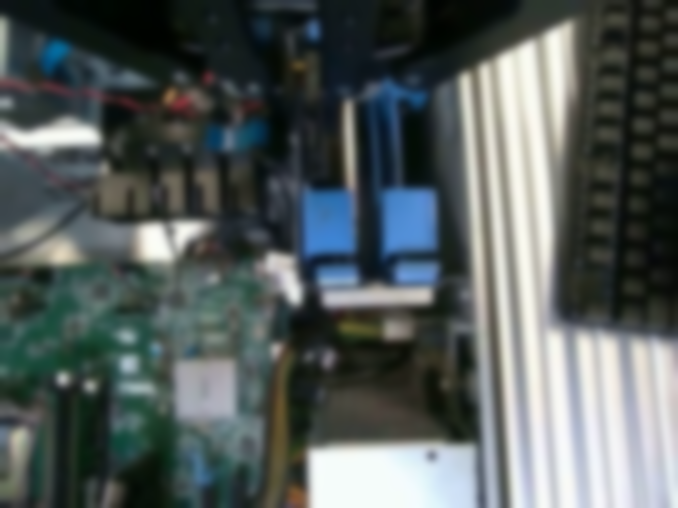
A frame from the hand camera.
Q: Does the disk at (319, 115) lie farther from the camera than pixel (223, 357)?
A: No
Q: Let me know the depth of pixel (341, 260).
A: 6.9 inches
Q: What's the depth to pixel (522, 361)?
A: 12.5 inches
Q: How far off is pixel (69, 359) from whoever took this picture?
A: 12.1 inches
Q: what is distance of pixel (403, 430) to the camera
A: 6.6 inches
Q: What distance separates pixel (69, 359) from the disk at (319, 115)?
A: 10.6 inches
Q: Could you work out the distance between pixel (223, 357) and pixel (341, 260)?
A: 6.7 inches
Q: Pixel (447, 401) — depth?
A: 7.3 inches
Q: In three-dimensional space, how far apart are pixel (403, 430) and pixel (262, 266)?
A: 6.8 inches
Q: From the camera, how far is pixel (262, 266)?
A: 12.0 inches
